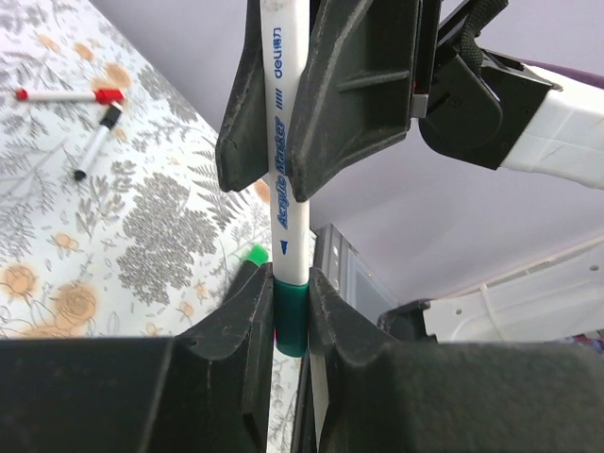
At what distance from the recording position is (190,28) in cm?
49.4

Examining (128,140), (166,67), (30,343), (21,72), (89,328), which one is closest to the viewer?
(30,343)

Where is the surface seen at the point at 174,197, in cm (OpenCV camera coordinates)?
(-12.7, -3.4, 38.9)

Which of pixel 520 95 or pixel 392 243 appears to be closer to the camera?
pixel 520 95

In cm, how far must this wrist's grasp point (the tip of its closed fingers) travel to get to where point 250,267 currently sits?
27.1

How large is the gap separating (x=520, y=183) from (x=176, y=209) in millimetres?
524

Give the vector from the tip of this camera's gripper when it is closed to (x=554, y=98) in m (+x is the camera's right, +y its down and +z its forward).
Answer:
(0.148, -0.092, 0.057)

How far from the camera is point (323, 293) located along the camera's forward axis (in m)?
0.11

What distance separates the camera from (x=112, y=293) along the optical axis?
287 mm

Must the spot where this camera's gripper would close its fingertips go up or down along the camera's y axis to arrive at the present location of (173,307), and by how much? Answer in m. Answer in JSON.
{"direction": "down", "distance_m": 0.050}

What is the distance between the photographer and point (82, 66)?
0.37m

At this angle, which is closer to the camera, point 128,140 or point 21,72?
point 21,72

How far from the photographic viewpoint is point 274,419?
0.36 m

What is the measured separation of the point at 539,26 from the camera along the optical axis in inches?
17.38

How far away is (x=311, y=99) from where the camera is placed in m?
0.09

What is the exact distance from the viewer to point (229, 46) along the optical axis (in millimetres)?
502

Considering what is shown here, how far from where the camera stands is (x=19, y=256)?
0.808ft

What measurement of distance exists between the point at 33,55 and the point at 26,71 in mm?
24

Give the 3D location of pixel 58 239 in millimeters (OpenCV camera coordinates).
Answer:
(-175, 7, 273)

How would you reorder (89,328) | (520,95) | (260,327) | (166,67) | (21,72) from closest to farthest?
(260,327) < (520,95) < (89,328) < (21,72) < (166,67)

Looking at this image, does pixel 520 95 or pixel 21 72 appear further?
pixel 21 72

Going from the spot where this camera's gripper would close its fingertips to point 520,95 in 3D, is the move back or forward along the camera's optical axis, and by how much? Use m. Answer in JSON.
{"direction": "forward", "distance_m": 0.055}

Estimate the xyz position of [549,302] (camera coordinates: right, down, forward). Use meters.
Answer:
(0.232, 0.066, 0.333)

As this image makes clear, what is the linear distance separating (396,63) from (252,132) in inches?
2.45

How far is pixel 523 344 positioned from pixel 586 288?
0.37 metres

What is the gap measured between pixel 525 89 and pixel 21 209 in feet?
1.09

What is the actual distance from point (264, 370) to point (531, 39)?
21.26 inches
